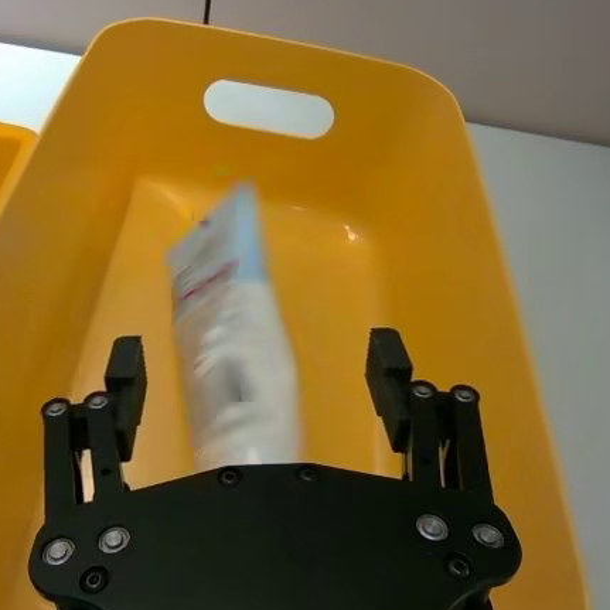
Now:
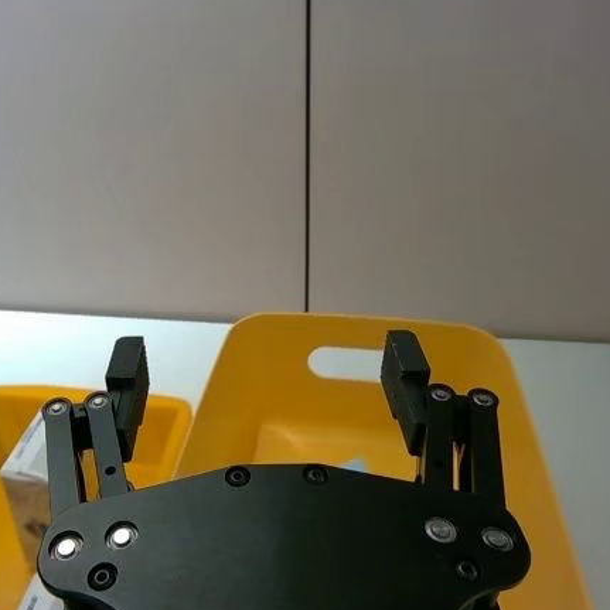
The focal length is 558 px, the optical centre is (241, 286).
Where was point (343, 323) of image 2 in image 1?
[259, 43]
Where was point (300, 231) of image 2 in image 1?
out of view
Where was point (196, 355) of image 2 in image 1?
[57, 94]
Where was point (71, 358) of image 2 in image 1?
out of view
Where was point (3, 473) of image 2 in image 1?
out of view
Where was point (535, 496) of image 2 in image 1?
[474, 276]
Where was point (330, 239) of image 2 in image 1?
out of view
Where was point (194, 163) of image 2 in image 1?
out of view
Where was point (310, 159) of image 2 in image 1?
out of view
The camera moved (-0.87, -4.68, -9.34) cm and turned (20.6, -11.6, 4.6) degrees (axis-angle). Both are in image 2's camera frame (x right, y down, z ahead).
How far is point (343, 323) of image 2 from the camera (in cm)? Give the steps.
Same point in image 1: (259, 43)
Lens distortion: small
Corrected for the turn = (259, 43) rotated by (-20.6, 11.6, -4.6) degrees = (358, 250)
Disparity in y = 250 - 323 = -73 px
Pixels from centre = 250 - 286 = -36 px
Depth = (focal length * move down - pixels from centre * move ahead) / disparity = (558 * (-4.68) - (-36) * (-9.34)) / (-73) = (-2611.44 - 336.24) / (-73) = -2947.68 / (-73) = 40.4 cm
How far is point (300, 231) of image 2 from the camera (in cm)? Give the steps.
Same point in image 1: out of view, so can't triangulate
Estimated depth: about 50.8 cm
